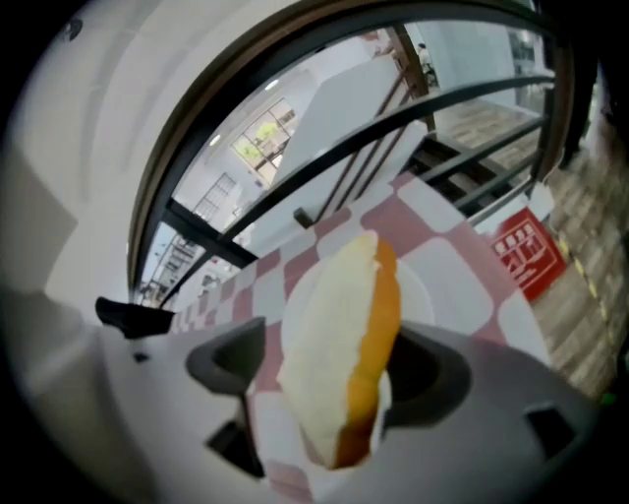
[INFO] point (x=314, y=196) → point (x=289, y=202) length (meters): 0.38
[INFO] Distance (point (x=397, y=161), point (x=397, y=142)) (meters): 0.24
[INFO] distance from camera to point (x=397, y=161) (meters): 1.55
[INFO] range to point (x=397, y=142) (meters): 1.39
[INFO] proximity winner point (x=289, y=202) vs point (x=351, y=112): point (x=351, y=112)
